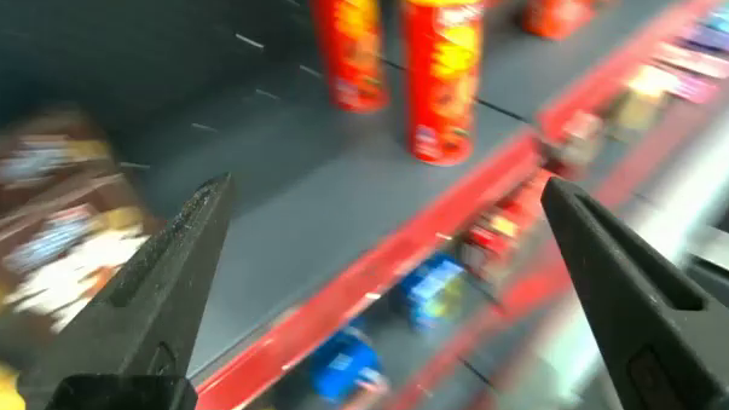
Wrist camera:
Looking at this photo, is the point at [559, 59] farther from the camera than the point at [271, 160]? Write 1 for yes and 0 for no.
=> 1
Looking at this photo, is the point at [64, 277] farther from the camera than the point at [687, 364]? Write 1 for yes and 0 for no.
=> 1
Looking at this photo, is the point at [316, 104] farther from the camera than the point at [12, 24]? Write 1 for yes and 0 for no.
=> 1
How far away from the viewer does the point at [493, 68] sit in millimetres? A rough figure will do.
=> 564 millimeters
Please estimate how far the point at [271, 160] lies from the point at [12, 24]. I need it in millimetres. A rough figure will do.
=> 256 millimeters
